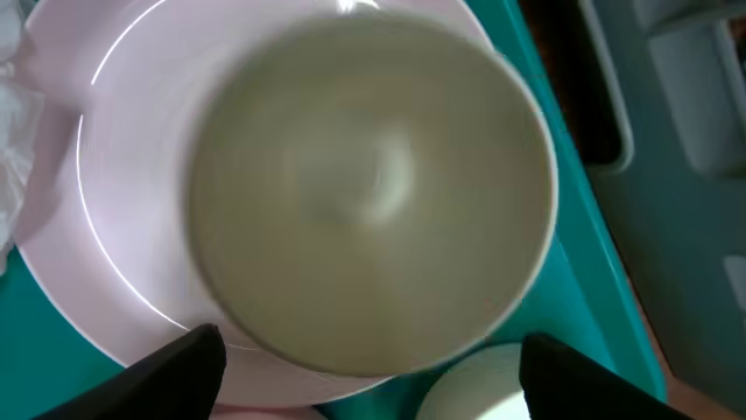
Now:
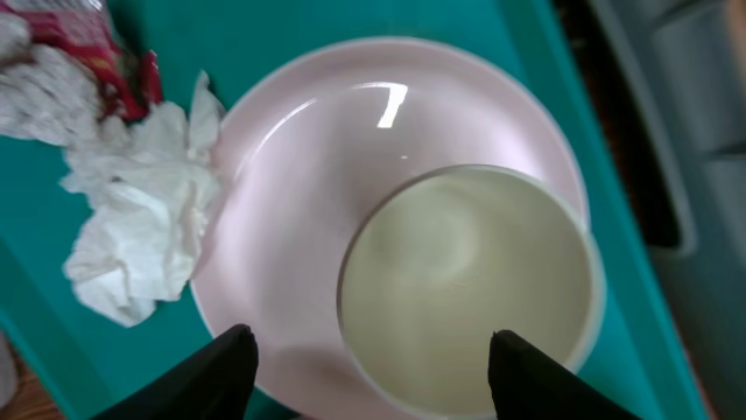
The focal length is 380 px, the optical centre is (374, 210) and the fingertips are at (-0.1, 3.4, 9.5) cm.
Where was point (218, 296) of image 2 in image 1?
[73, 267]
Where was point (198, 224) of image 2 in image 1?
[14, 166]
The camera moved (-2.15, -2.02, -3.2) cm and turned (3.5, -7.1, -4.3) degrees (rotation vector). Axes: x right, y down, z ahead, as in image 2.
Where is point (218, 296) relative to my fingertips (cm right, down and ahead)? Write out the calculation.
In image 1: (73, 267)
Lens distortion: small
With the camera's turn undone = (73, 267) rotated by (-3.5, 7.1, 4.3) degrees = (137, 266)
Disparity in x = 137 - 218 = -81 px
Pixels from centre = 137 - 374 = -237 px
Depth = (focal length * move right - pixels from centre * move ahead) / disparity = (380 * (-2.15) - (-237) * (-3.2)) / (-81) = (-817 - 758.4) / (-81) = -1575.4 / (-81) = 19.4 cm
Right of the camera = (x - centre x) * depth / focal length = (218 - 374) * 19.4 / 380 = -8.0 cm
Down from the camera = (y - centre y) * depth / focal length = (296 - 210) * 19.4 / 380 = 4.4 cm
Offset = (right, down, depth) - fingertips = (-8.0, 4.4, 19.4) - (-0.1, 3.4, 9.5) = (-7.9, 1.0, 9.9) cm
Between the fingers? no
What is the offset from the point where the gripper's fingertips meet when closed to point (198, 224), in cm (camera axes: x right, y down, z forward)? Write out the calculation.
In image 1: (14, 166)
Lens distortion: small
With the camera's turn undone = (14, 166) rotated by (-3.5, 7.1, 4.3) degrees = (99, 170)
Disparity in x = 99 - 198 = -99 px
Pixels from centre = 99 - 374 = -275 px
Depth = (focal length * move right - pixels from centre * move ahead) / disparity = (380 * (-2.15) - (-275) * (-3.2)) / (-99) = (-817 - 880) / (-99) = -1697 / (-99) = 17.1 cm
Right of the camera = (x - centre x) * depth / focal length = (198 - 374) * 17.1 / 380 = -7.9 cm
Down from the camera = (y - centre y) * depth / focal length = (224 - 210) * 17.1 / 380 = 0.6 cm
Offset = (right, down, depth) - fingertips = (-7.9, 0.6, 17.1) - (-0.1, 3.4, 9.5) = (-7.8, -2.8, 7.6) cm
Between the fingers? no
